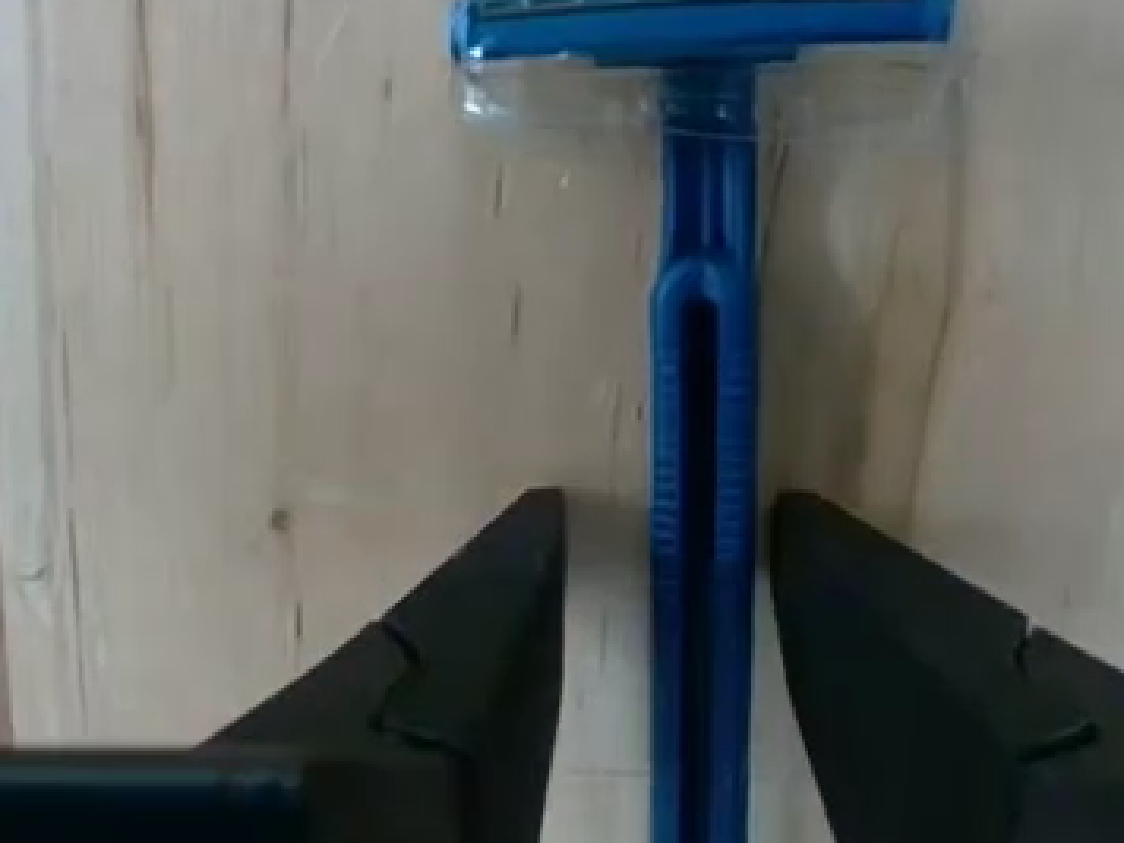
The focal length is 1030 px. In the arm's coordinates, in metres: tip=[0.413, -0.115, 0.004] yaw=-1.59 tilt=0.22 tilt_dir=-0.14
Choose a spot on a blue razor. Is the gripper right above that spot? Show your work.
Blue razor: pixel (702, 437)
Where the gripper would land: (668, 555)
Offset right in the image ~ 0.001 m
Offset up in the image ~ 0.016 m
Image right, in the arm's axes = (cos(yaw), sin(yaw)) = (cos(-1.59), sin(-1.59)) = (-0.019, -1.000)
Image up, in the arm's axes = (-sin(yaw), cos(yaw)) = (1.000, -0.019)
Move = offset right * image right + offset up * image up = 0.001 * (-0.019, -1.000) + 0.016 * (1.000, -0.019) = (0.016, -0.001) m
New position = tip + move = (0.413, -0.115) + (0.016, -0.001) = (0.429, -0.116) m
Distance to move = sqrt(0.016**2 + (-0.001)**2) = 0.016 m
Lined up (within 0.02 m)? 0.016 < 0.02, so yes
